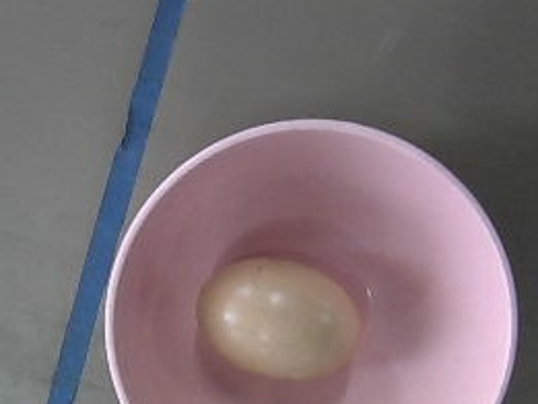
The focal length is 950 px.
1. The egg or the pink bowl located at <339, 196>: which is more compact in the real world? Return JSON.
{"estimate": "egg"}
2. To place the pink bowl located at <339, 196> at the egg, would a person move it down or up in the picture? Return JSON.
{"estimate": "down"}
